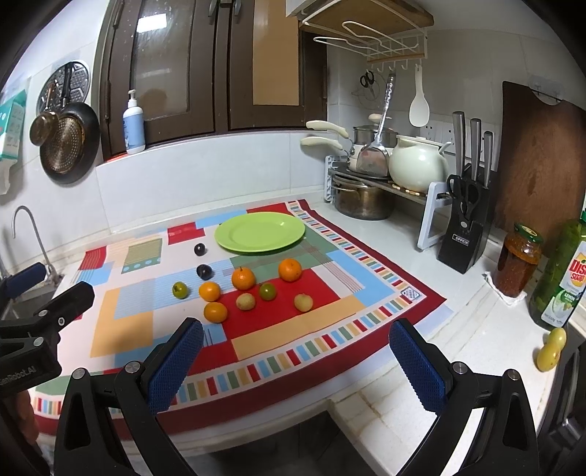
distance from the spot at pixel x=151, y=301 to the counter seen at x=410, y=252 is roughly 56 cm
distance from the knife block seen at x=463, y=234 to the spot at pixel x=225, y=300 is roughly 49 cm
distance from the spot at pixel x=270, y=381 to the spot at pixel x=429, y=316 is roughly 26 cm
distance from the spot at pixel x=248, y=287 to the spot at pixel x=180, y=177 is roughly 40 cm
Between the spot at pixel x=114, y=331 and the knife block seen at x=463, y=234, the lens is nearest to the spot at pixel x=114, y=331.
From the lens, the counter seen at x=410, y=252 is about 49 cm away.
